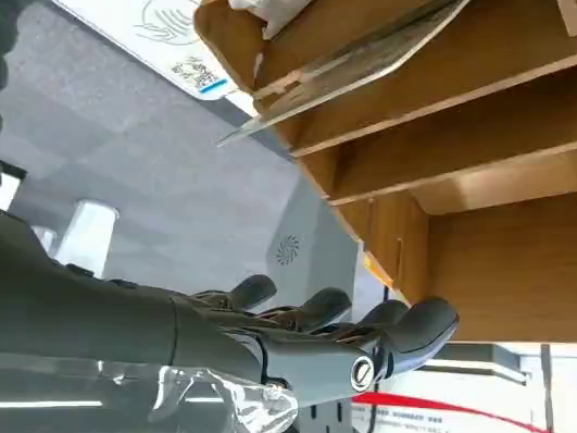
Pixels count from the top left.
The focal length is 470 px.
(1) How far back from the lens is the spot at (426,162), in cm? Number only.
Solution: 15.9
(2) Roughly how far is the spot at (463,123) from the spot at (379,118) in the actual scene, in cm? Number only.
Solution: 3.0
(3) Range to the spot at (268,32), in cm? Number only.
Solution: 16.5
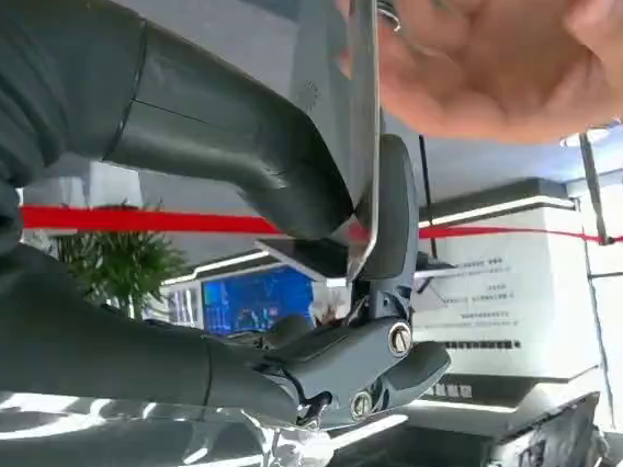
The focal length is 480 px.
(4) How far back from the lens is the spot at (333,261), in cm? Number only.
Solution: 112.8
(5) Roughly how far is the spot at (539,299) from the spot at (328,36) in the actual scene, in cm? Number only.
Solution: 454.2
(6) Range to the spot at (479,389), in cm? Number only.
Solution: 530.8
